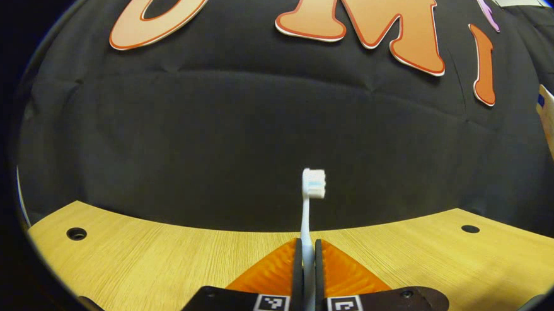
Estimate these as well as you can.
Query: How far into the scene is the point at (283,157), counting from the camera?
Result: About 33.8 cm
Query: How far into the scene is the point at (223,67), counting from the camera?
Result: About 29.3 cm
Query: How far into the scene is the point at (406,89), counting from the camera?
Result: About 31.9 cm
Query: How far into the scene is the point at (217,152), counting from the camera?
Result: About 32.7 cm
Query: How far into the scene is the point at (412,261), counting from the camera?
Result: About 25.5 cm
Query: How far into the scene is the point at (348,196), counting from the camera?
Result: About 37.1 cm
